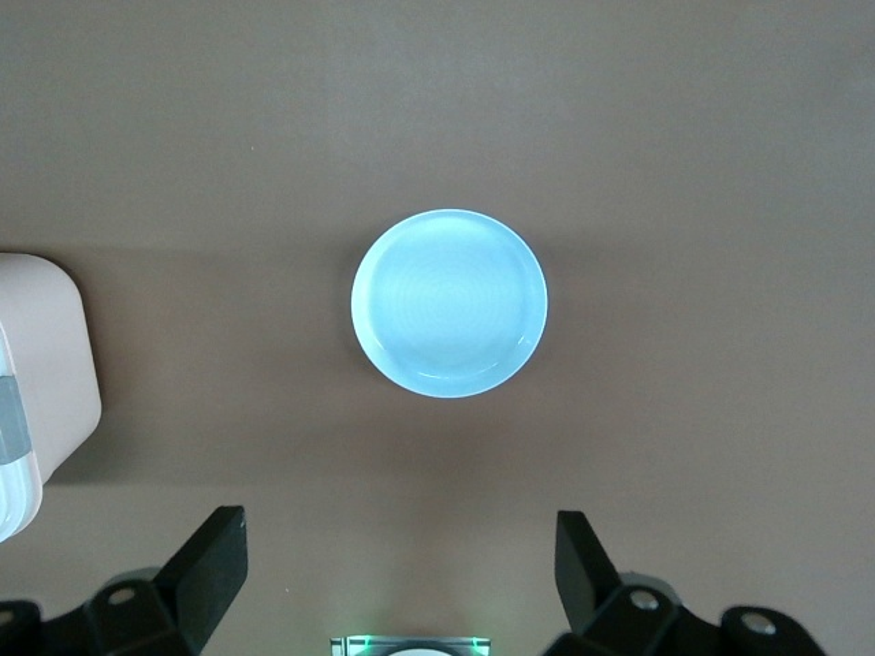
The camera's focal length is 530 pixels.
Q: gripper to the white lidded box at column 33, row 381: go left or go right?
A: Left!
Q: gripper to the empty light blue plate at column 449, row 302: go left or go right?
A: Right!
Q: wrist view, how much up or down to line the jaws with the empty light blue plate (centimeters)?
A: Approximately 4.5 cm up.
